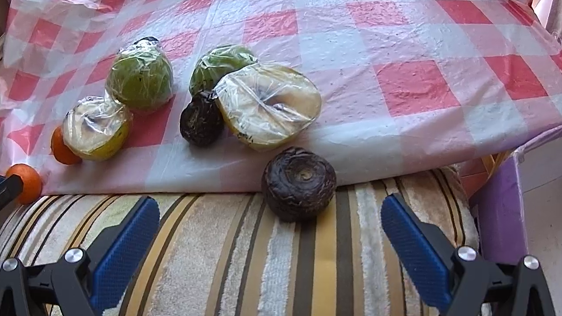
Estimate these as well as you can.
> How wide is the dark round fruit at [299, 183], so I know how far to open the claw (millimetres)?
39 millimetres wide.
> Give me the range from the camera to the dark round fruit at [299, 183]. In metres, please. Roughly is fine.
Its depth is about 0.14 metres.
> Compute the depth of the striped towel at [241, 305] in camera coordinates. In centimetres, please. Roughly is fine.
Roughly 10 centimetres.
